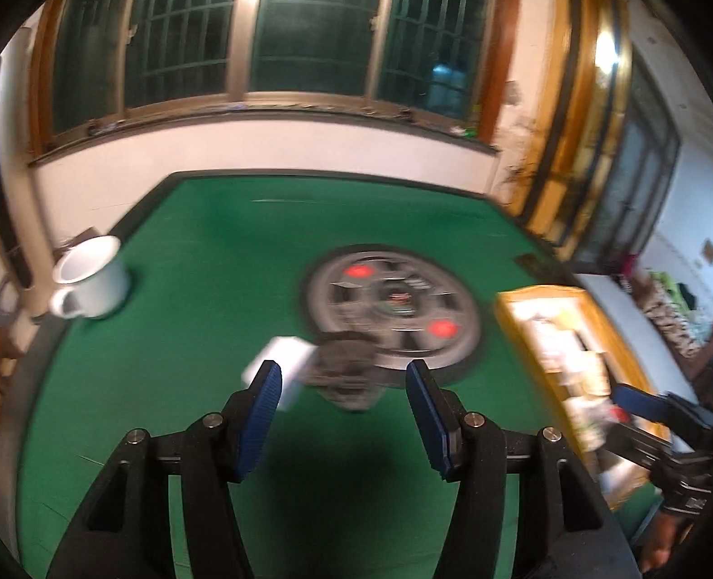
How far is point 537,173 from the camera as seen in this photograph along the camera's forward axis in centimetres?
127.7

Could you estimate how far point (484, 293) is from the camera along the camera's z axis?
1.124 feet

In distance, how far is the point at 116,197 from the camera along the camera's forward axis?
0.959m

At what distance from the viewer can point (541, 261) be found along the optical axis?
45.0 cm

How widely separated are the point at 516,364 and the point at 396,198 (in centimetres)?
40.3

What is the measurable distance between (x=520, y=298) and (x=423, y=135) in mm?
1160

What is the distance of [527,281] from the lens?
15.45 inches

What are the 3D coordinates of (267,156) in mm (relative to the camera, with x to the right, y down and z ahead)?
(-389, -594, 1094)

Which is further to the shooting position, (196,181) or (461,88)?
(461,88)

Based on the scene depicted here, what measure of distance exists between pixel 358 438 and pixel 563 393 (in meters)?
0.186

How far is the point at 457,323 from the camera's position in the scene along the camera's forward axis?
290 millimetres

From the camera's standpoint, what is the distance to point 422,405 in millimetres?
89

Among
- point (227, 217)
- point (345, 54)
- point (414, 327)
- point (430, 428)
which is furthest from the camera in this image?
point (345, 54)

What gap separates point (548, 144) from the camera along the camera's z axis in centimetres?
114.1

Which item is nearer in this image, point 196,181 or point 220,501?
point 220,501

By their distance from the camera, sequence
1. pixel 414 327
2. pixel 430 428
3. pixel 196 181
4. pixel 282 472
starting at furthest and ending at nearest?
pixel 196 181
pixel 414 327
pixel 282 472
pixel 430 428

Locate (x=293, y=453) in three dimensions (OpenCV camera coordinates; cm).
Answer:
(-4.2, 11.2, 16.3)

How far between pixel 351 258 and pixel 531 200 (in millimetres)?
1550

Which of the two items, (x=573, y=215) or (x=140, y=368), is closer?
(x=140, y=368)

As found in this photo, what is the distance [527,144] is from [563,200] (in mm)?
395

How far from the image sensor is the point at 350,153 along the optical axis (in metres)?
1.173

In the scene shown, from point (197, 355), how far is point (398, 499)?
19.5 centimetres

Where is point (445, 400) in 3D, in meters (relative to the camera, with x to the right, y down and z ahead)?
(0.030, 0.036, 0.084)
